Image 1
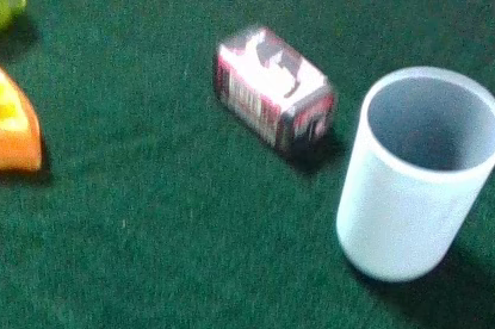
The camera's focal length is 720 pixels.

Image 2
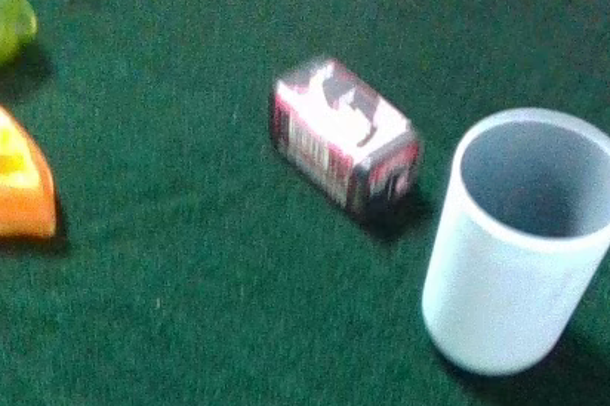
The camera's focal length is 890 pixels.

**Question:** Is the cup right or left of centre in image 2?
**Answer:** right

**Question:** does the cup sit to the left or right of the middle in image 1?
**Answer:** right

